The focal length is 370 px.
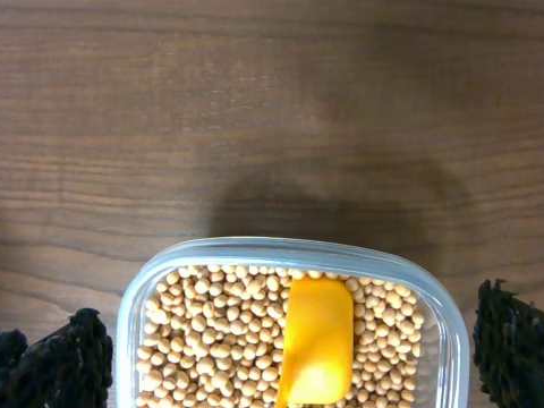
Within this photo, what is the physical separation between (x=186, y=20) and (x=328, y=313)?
0.194 metres

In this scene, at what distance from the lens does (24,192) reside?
0.255 metres

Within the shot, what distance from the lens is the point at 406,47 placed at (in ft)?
0.703

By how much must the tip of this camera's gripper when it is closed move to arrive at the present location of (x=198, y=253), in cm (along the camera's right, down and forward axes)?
(-3.5, -1.2, 7.4)

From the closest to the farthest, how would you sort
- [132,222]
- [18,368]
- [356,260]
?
[18,368]
[356,260]
[132,222]

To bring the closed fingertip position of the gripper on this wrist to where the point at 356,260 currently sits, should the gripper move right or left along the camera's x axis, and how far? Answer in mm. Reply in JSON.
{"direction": "right", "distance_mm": 35}

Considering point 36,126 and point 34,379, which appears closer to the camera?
point 34,379

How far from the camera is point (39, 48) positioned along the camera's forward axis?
9.66 inches

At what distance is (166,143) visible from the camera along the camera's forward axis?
0.239 meters

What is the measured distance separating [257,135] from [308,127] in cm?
3.2

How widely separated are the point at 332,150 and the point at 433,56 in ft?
0.263

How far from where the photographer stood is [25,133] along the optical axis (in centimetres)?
25.1

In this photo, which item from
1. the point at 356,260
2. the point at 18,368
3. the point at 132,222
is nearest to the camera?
the point at 18,368

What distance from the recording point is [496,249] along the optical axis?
21.7 centimetres

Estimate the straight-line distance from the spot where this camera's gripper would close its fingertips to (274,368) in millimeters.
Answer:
95

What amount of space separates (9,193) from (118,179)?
0.081m

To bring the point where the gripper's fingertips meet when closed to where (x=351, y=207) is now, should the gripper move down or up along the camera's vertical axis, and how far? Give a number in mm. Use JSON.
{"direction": "up", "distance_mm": 32}

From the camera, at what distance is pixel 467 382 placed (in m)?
0.158

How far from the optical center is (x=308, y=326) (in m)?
0.167

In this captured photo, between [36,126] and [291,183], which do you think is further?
[36,126]

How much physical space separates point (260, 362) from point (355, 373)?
52mm

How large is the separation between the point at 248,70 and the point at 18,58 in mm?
158

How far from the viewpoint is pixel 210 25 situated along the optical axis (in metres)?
0.229

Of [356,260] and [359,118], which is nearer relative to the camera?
[356,260]

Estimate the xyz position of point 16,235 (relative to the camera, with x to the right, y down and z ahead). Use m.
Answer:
(-0.178, 0.022, 0.259)

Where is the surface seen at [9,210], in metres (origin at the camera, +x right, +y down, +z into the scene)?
(-0.182, 0.004, 0.258)

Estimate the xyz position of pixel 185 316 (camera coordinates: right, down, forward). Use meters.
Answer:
(-0.042, 0.055, 0.179)
